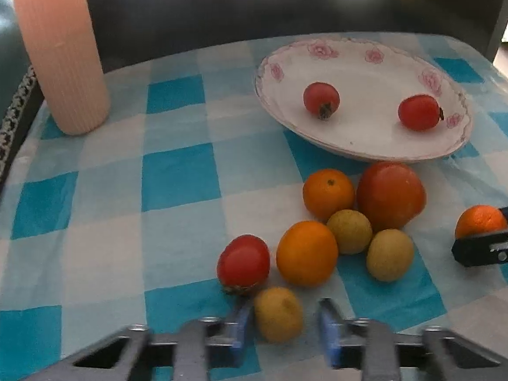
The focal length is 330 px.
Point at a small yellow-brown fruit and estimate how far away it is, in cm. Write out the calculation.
Position in the image: (278, 313)
Endpoints: (276, 287), (282, 343)
Size in the image = √((282 - 276)² + (343 - 287)²) = 56 px
True size ≈ 2.7 cm
Depth = focal length × true size / size in the image = 330 × 2.7 / 56 = 15.9 cm
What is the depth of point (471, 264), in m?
0.171
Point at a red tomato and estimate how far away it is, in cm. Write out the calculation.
Position in the image: (243, 262)
Endpoints: (218, 279), (269, 250)
Size in the image = √((269 - 218)² + (279 - 250)²) = 59 px
True size ≈ 2.9 cm
Depth = focal length × true size / size in the image = 330 × 2.9 / 59 = 16.2 cm
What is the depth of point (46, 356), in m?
0.139
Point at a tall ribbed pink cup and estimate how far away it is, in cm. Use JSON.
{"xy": [56, 36], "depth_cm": 16.2}
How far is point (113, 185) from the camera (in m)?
0.212
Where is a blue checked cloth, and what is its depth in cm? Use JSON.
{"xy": [180, 171], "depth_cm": 22.2}
